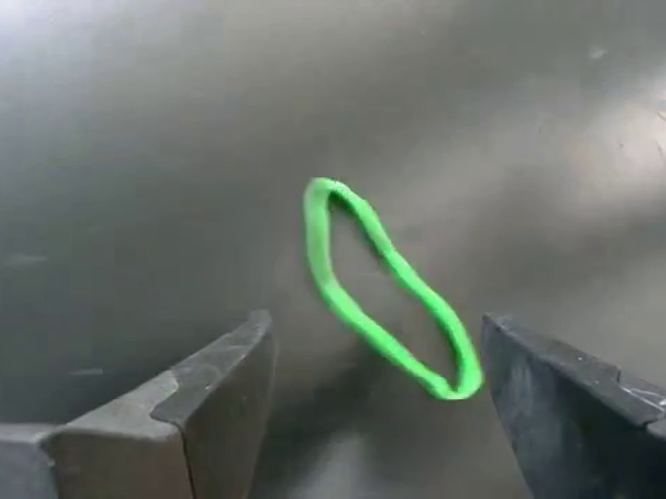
Operator: does the spot at (x=422, y=471) exceed 57 mm in distance from the camera
Return a boolean.
Robot: true
Operator: Give me the depth of the spot at (x=240, y=74). In mm, please. Answer in a sentence.
Robot: The camera is 142 mm from the spot at (x=240, y=74).
Operator: Of the two, the spot at (x=597, y=444) and the spot at (x=514, y=469), which one is farther back? Answer in a sentence.
Robot: My answer is the spot at (x=514, y=469).
Operator: How far is the spot at (x=160, y=301) from me, looking through this camera in mm? Tell me briefly.
Robot: 123 mm from the camera.
Operator: Could you estimate how far the spot at (x=138, y=398) is from the camera in mm? Answer in a sentence.
Robot: The camera is 64 mm from the spot at (x=138, y=398).
Operator: How far back from the lens is the spot at (x=104, y=247) in mm? Answer in a sentence.
Robot: The depth is 123 mm.
Operator: I'd like to know the distance between the spot at (x=138, y=398) and the spot at (x=597, y=444). In mm, please. Tell me briefly.
Robot: Approximately 67 mm.
